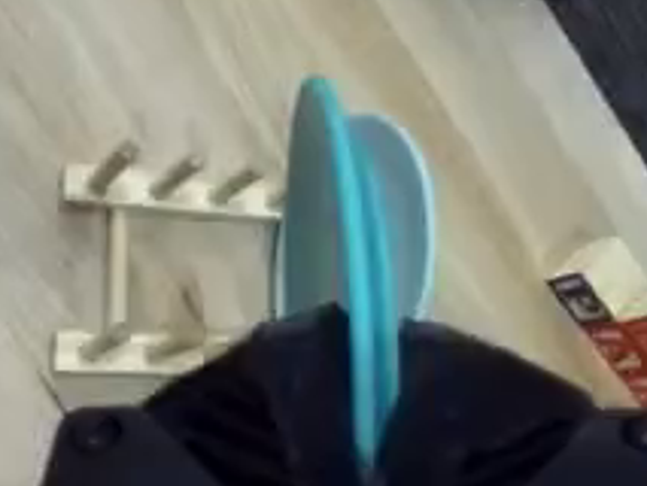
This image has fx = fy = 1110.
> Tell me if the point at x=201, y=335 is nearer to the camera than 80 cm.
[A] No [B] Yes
B
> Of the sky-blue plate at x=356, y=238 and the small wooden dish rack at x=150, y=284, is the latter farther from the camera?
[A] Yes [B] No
A
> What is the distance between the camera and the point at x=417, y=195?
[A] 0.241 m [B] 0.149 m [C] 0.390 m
C
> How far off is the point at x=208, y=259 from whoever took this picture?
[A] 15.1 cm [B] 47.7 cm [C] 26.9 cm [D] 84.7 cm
B
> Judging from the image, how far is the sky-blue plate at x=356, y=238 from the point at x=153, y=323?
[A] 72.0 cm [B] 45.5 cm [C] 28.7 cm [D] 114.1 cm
C
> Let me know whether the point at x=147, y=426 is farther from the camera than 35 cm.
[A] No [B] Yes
A
